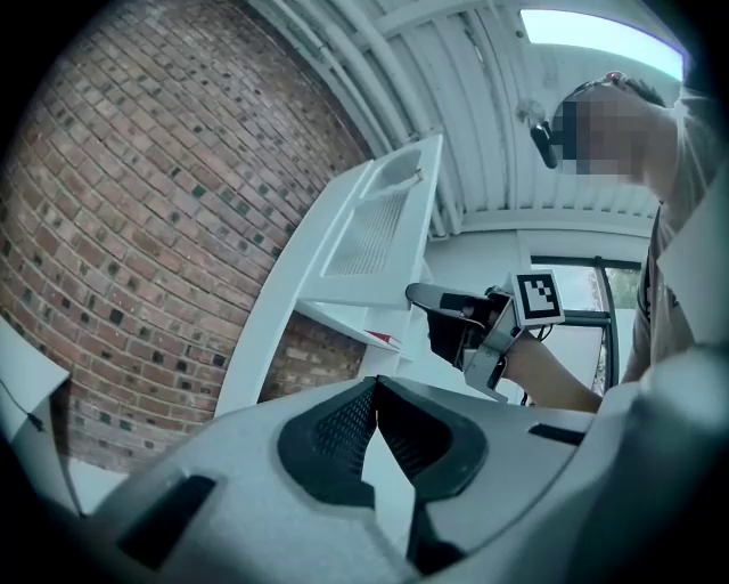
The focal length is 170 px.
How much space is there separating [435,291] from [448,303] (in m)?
0.023

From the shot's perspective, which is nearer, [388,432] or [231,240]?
[388,432]

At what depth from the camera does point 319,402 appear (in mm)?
76

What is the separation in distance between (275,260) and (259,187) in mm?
300

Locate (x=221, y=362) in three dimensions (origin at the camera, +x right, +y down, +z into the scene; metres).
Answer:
(-0.520, 0.250, 0.476)

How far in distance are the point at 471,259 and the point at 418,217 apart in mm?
1580

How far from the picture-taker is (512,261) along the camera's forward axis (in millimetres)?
1332

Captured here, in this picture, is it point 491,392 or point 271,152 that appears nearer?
point 491,392

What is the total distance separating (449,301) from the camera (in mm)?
200

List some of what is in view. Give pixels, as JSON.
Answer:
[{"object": "door", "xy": [370, 229]}]

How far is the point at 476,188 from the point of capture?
1.399 metres

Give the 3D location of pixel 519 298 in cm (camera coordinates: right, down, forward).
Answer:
(16.1, 0.7, 14.9)

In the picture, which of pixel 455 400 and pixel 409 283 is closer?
pixel 455 400

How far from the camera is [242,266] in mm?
535

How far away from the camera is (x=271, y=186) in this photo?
0.585m

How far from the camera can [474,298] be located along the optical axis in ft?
0.610

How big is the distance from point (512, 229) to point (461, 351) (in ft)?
6.503

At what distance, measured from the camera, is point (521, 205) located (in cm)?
132.2
